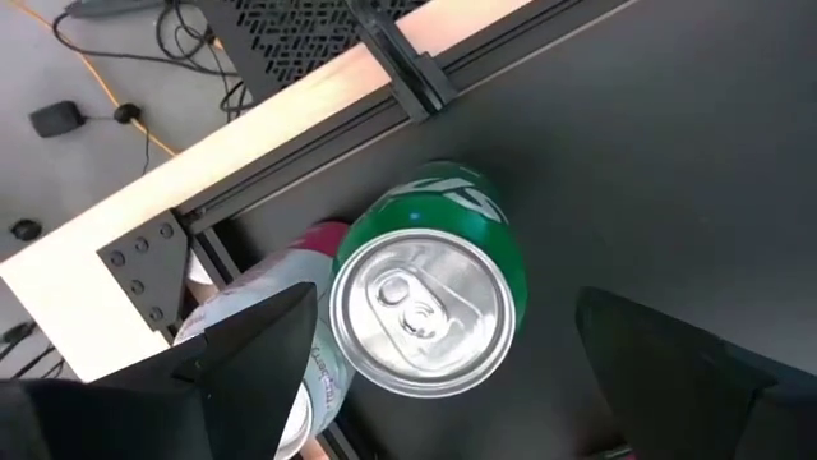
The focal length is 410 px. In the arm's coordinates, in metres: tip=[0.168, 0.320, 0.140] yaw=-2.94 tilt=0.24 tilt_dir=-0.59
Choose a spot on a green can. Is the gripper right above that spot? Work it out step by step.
Green can: at (424, 307)
Spot straight below the gripper: (453, 296)
Error right in the picture ≈ -0.008 m
Error up in the picture ≈ -0.004 m
Picture right, in the arm's axes = (cos(yaw), sin(yaw)) = (cos(-2.94), sin(-2.94)) = (-0.980, -0.200)
Picture up, in the arm's axes = (-sin(yaw), cos(yaw)) = (0.200, -0.980)
Move = error right · picture right + error up · picture up = -0.008 · (-0.980, -0.200) + (-0.004) · (0.200, -0.980) = (0.007, 0.006) m
New position = tip + move = (0.168, 0.320) + (0.007, 0.006) = (0.175, 0.326) m
Length of the move = √(0.007² + 0.006²) = 0.009 m
Lined up (within 0.02 m)? 0.009 < 0.02, so yes
